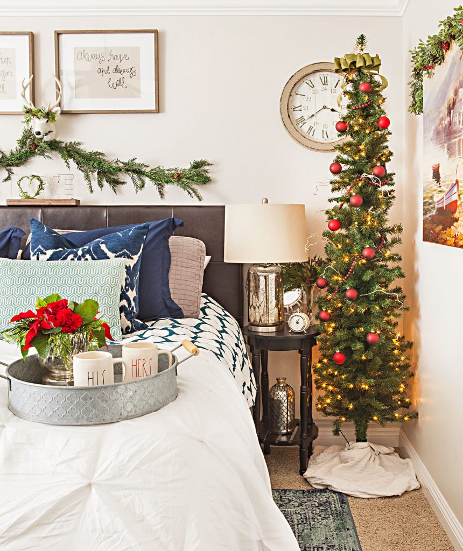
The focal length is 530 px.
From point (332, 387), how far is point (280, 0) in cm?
210

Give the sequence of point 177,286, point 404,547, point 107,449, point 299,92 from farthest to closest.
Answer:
point 299,92 > point 177,286 > point 404,547 > point 107,449

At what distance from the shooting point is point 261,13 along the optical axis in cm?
294

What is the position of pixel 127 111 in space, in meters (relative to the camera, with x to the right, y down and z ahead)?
(-0.58, -0.92, 2.97)

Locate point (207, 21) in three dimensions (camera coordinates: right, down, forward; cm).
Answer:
(-13, -141, 294)

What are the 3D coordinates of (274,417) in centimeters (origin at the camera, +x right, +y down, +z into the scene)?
(23, 74, 278)

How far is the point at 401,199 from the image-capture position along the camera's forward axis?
9.78 feet

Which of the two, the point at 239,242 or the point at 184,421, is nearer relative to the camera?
the point at 184,421

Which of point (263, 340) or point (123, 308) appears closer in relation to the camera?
point (123, 308)

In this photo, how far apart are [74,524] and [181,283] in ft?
5.28

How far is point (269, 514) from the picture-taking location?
1.19 m

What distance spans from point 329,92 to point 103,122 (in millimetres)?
1279

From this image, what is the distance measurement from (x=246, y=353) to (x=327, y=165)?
46.7 inches

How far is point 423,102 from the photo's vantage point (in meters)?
2.42

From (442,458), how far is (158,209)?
186cm

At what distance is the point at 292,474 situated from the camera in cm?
270

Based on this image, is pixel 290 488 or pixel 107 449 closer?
pixel 107 449

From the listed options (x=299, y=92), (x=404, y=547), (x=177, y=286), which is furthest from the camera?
(x=299, y=92)

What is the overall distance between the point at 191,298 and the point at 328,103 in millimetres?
1385

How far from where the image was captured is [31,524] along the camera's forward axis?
3.06 feet

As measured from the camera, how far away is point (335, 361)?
2.60m

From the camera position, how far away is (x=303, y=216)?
2.70 meters

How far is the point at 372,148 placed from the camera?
255 centimetres
